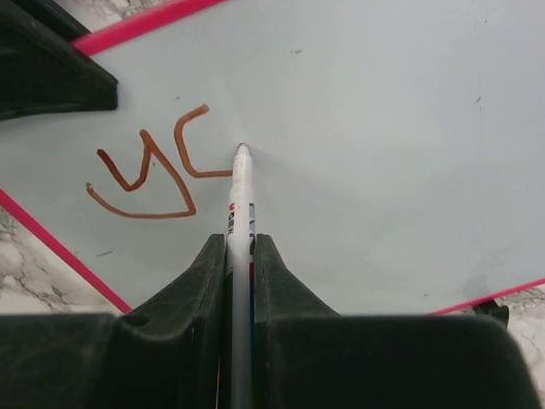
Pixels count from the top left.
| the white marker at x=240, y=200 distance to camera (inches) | 6 |
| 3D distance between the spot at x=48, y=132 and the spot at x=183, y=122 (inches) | 2 |
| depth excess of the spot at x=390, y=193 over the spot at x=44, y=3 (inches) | 3 |
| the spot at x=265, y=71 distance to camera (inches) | 6 |
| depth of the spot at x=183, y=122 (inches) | 7 |
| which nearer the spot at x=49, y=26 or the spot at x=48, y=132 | spot at x=49, y=26 |
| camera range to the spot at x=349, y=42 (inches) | 6 |
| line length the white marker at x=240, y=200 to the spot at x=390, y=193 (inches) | 4 |
